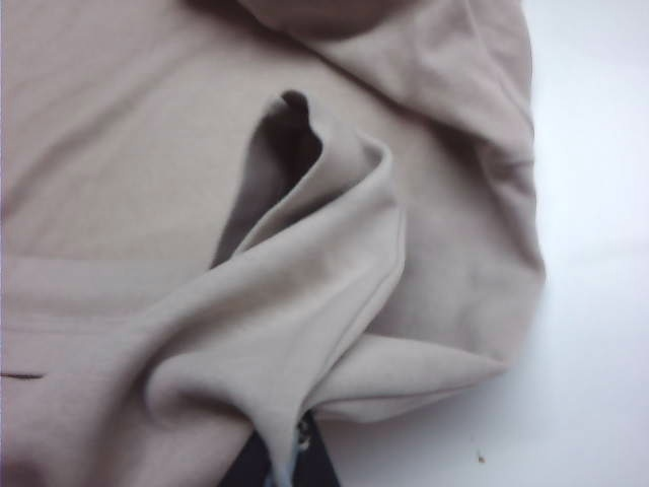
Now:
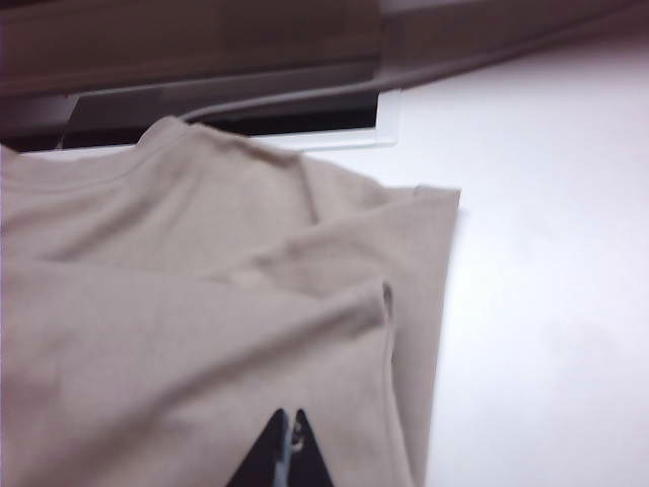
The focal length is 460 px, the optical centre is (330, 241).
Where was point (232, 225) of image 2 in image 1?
out of view
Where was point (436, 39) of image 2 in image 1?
out of view
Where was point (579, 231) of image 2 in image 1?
out of view
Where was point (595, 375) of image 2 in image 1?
out of view
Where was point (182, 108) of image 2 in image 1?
out of view
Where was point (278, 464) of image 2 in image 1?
on the gripper
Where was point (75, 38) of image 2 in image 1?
out of view
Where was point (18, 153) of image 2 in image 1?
out of view
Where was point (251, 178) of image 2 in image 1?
out of view
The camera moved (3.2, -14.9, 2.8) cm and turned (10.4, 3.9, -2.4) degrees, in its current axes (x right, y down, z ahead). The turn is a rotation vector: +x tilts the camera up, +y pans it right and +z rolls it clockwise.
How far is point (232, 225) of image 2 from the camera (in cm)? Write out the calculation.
Match in image 1: out of view, so can't triangulate
Depth by eye: about 27.3 cm
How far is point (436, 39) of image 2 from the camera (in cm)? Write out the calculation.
Match in image 1: out of view, so can't triangulate
Depth by eye: about 30.9 cm
